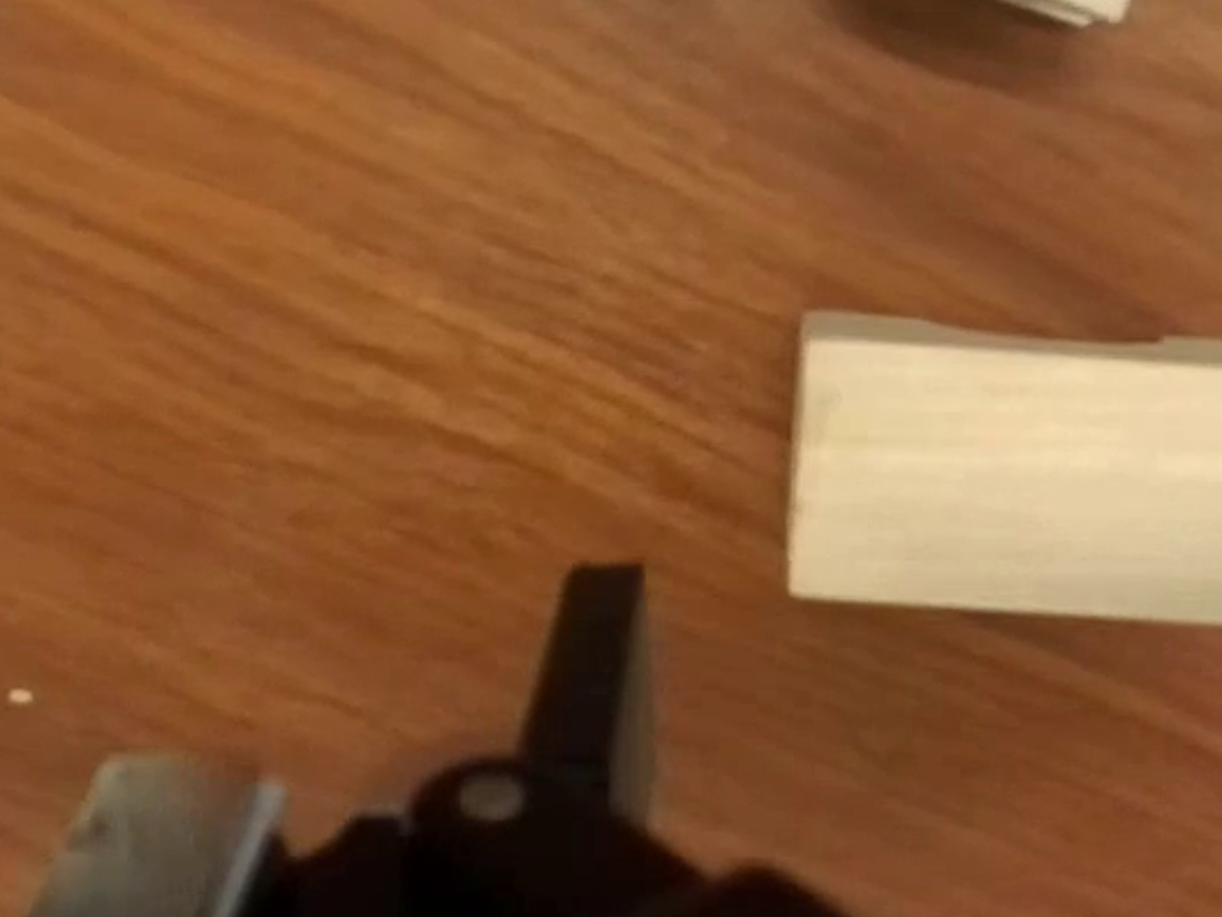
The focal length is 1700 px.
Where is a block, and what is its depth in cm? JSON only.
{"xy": [1051, 480], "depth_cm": 18.2}
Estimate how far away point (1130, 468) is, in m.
0.182
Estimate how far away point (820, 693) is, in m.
0.221
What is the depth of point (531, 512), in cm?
21.6
